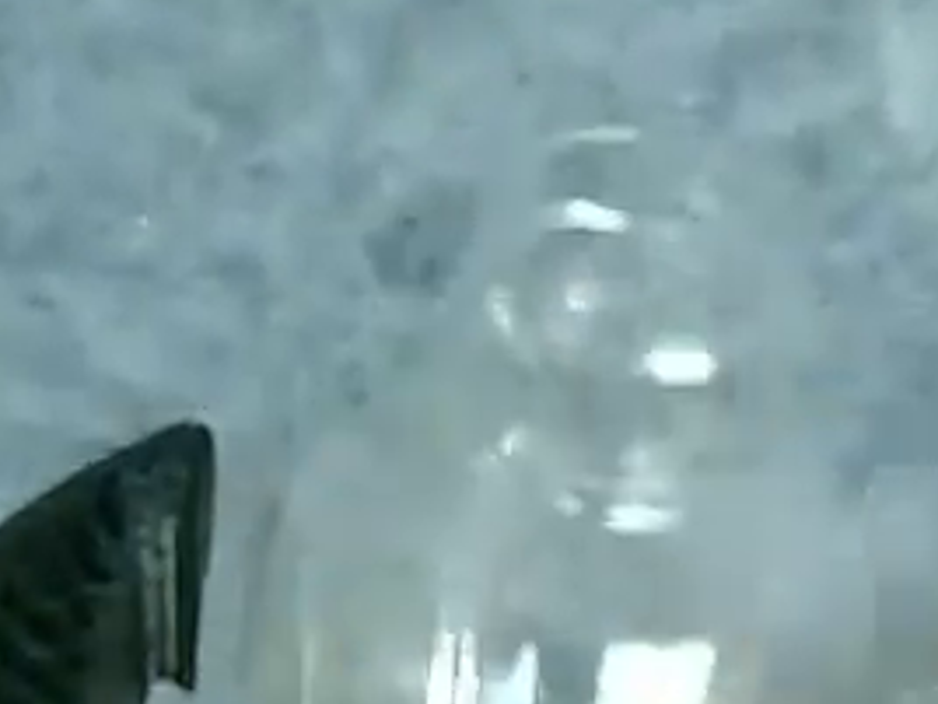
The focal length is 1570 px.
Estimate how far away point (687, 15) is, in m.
0.102
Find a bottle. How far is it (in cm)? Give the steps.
Location: (575, 674)
Endpoints: (268, 565), (882, 607)
Size in pixels = sqrt((882 - 268)**2 + (607 - 565)**2) = 615 px
True size ~ 4.8 cm
Distance from the camera = focal length * true size / size in pixels = 1570 * 4.8 / 615 = 12.3 cm
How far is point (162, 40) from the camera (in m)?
0.105
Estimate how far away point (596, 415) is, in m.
0.117
